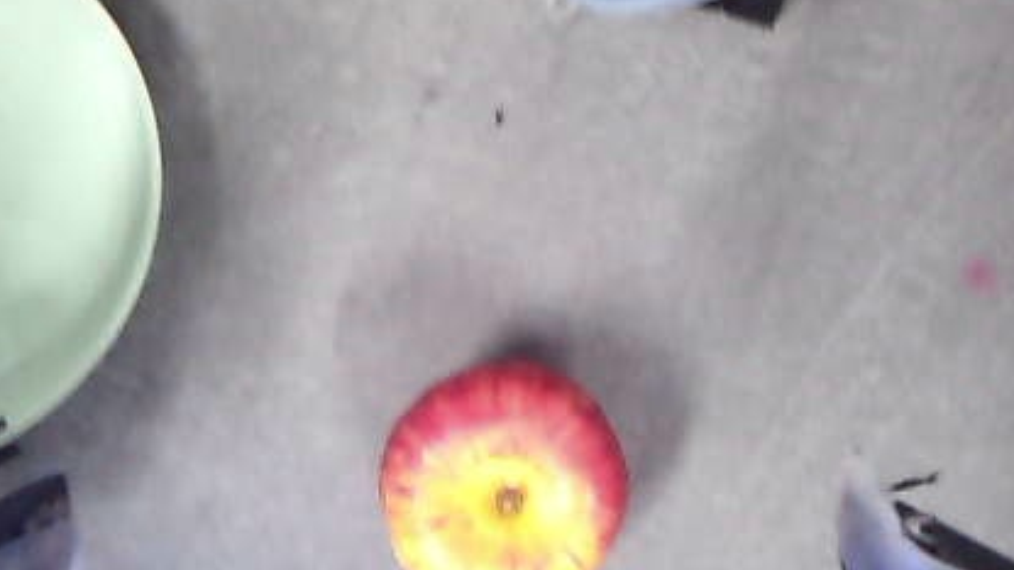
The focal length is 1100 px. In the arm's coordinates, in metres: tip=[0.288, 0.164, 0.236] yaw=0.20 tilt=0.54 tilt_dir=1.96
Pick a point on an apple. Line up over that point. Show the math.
Apple: pixel (507, 470)
Going straight down, the gripper lands at: (528, 489)
Offset right in the picture ~ -0.005 m
Offset up in the picture ~ 0.005 m
Picture right, in the arm's axes = (cos(yaw), sin(yaw)) = (cos(0.20), sin(0.20)) = (0.980, 0.199)
Picture up, in the arm's axes = (-sin(yaw), cos(yaw)) = (-0.199, 0.980)
Move = offset right * picture right + offset up * picture up = -0.005 * (0.980, 0.199) + 0.005 * (-0.199, 0.980) = (-0.006, 0.004) m
Target = tip + move = (0.288, 0.164) + (-0.006, 0.004) = (0.282, 0.168) m
Length of the move = sqrt((-0.006)**2 + 0.004**2) = 0.007 m
Lined up before moving (within 0.02 m)? 0.007 < 0.02, so yes
